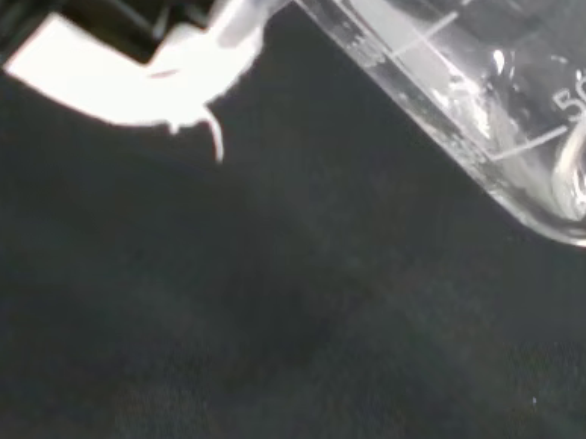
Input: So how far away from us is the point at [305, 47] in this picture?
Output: about 24.6 centimetres
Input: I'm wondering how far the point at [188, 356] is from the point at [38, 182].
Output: about 5.8 centimetres
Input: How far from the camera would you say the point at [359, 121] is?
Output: about 24.2 centimetres
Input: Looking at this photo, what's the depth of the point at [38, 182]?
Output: about 23.4 centimetres
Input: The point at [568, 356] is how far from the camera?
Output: about 23.1 centimetres
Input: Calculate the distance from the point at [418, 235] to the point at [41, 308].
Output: about 9.5 centimetres
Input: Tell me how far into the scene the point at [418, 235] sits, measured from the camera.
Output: about 23.6 centimetres
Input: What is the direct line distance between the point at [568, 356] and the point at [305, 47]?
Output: about 10.5 centimetres
